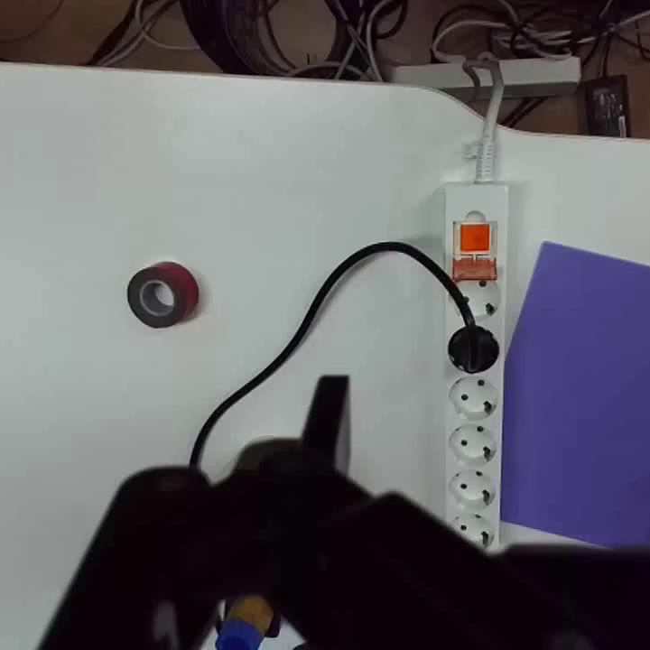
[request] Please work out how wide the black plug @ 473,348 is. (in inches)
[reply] 1.5 in
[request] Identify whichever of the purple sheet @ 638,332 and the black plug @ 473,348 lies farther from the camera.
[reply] the purple sheet
